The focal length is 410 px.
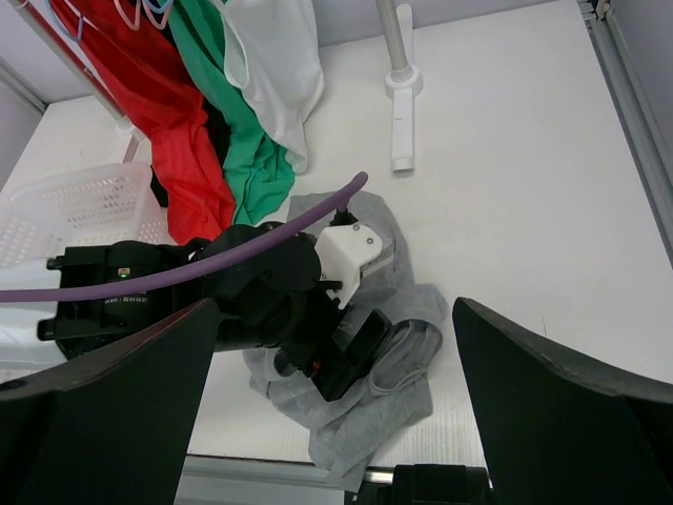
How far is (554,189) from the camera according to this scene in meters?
0.516

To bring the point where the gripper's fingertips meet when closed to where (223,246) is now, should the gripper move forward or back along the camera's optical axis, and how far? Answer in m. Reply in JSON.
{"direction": "forward", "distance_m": 0.120}

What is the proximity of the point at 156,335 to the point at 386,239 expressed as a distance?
10.80 inches

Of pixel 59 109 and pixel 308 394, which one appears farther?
pixel 59 109

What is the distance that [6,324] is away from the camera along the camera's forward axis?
23.4 centimetres

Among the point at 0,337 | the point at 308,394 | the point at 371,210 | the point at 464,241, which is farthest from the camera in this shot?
the point at 371,210

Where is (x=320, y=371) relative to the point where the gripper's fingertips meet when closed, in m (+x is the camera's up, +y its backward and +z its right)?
(-0.091, -0.242, -0.015)

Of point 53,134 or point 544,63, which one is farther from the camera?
point 53,134

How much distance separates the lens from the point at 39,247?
65.2 cm

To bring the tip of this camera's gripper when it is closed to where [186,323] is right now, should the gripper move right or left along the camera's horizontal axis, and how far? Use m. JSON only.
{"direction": "left", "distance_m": 0.043}

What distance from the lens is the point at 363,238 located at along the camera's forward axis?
1.148 feet

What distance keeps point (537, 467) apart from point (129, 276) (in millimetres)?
255

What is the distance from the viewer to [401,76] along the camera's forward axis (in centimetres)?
64.1

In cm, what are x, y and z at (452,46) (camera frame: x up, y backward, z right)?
(35.7, -68.9, 19.5)

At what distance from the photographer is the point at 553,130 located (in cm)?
55.8

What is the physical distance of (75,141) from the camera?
0.846 m

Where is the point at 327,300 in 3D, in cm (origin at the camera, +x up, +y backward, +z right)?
(-3.7, -36.0, -0.9)

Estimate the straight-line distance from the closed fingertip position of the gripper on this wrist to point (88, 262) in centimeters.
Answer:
19.7

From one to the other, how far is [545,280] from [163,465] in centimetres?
45.9

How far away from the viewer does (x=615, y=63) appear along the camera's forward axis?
0.608m

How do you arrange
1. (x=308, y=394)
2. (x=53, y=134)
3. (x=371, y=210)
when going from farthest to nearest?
(x=53, y=134) → (x=371, y=210) → (x=308, y=394)

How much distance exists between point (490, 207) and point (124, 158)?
0.640 metres

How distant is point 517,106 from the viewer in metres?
0.594

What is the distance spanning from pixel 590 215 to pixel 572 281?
9.3 cm

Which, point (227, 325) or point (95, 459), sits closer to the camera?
point (95, 459)

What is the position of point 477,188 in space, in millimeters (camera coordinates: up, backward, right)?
(92, -545, 187)

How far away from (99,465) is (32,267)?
9.09 inches
